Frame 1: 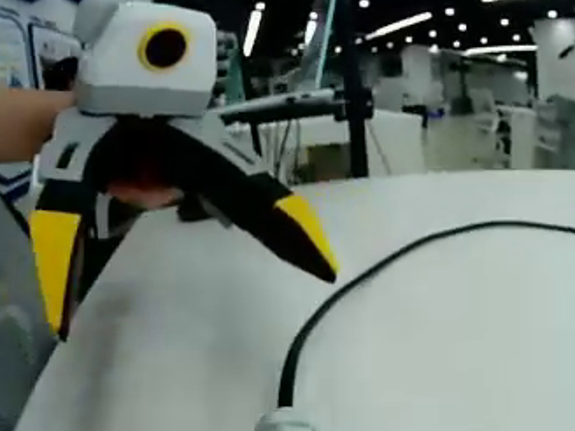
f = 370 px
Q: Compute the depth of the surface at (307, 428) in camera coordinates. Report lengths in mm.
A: 107 mm, roughly.
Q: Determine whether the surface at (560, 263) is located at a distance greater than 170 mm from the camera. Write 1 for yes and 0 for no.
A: 1
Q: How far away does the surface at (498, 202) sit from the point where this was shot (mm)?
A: Approximately 465 mm.
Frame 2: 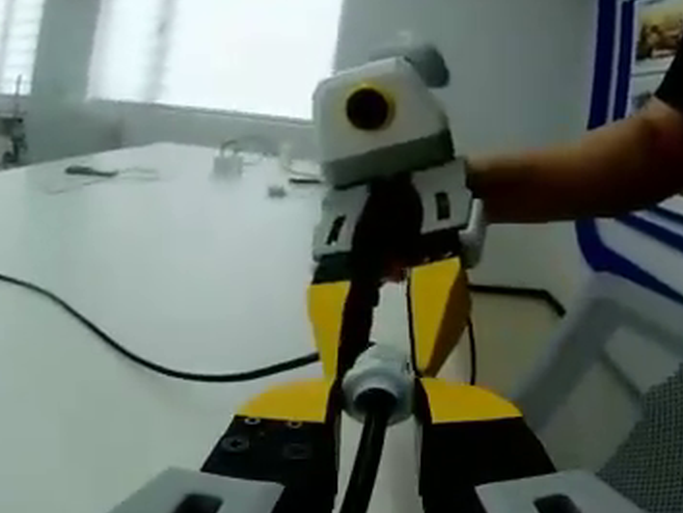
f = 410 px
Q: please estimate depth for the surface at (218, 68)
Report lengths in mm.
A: Estimated at 2216 mm.
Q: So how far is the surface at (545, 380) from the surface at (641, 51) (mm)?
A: 1856 mm or so.
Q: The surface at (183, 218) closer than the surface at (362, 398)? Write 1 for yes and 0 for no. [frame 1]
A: 0
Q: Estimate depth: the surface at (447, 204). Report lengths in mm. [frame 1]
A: Estimated at 466 mm.
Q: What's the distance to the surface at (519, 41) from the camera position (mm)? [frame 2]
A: It's roughly 1933 mm from the lens.
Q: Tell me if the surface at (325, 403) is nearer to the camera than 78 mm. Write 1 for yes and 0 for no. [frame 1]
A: 0
